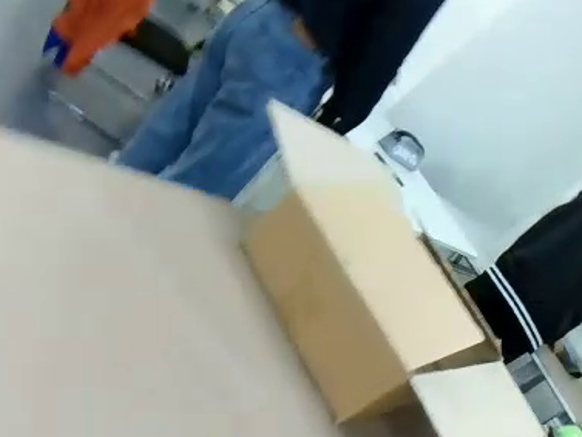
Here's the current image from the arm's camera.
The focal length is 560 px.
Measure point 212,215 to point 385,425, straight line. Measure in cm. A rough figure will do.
Around 31 cm

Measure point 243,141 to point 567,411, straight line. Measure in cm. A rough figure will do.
Around 139 cm

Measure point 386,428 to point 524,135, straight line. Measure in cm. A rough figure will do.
Around 261 cm

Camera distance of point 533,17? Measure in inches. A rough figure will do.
Around 84 in

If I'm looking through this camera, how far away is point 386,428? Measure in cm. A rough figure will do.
Around 58 cm

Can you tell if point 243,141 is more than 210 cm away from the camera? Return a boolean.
False

